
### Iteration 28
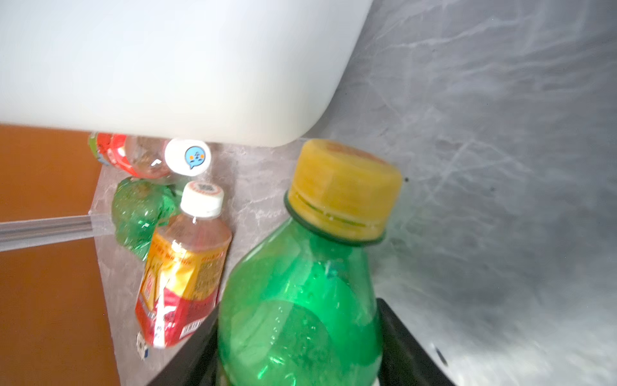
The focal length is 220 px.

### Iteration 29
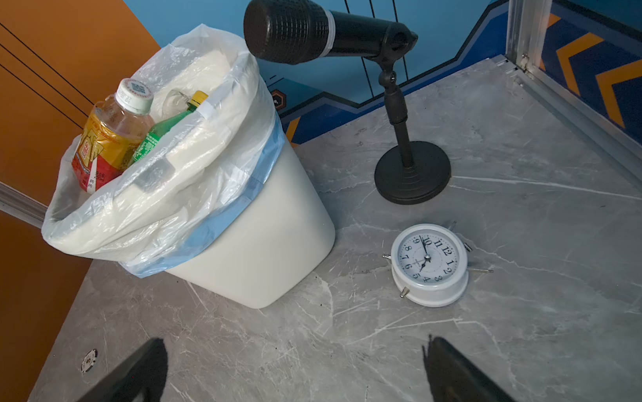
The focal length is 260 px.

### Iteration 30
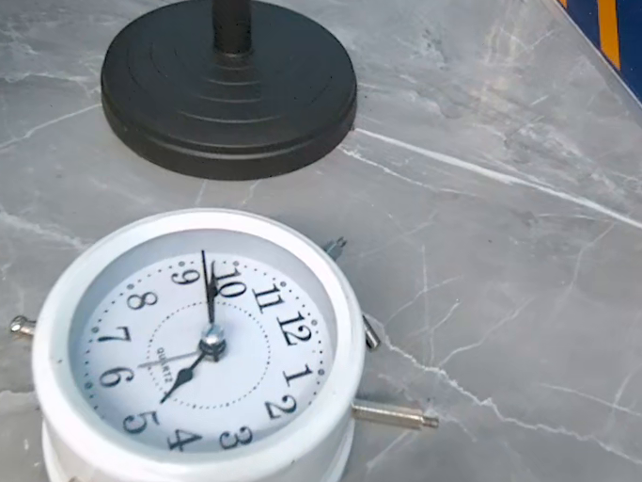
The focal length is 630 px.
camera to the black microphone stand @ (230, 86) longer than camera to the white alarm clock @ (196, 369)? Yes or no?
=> yes
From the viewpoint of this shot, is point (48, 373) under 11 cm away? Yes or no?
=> no
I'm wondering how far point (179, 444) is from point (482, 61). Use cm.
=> 26.3
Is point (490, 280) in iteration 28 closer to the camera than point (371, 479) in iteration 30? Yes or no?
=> yes
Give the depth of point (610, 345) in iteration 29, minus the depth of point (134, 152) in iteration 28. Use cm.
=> 5.7
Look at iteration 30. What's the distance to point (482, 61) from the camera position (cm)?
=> 34.2
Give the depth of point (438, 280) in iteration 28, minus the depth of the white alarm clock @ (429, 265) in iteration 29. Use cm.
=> -22.3
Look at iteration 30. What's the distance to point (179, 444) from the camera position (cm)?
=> 15.4
